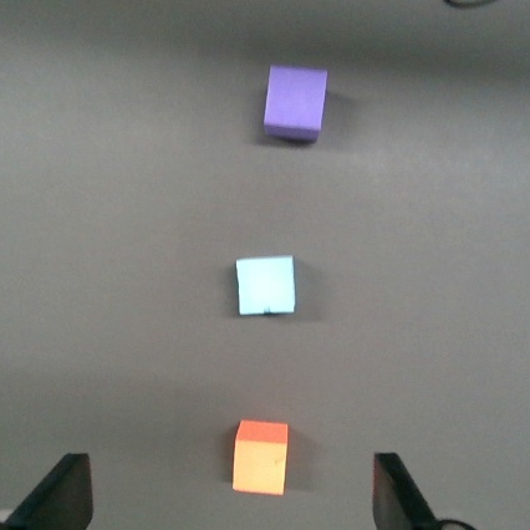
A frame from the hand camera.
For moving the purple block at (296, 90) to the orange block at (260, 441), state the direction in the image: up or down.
down
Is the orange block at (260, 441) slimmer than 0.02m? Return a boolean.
False
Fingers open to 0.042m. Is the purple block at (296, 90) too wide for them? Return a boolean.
True
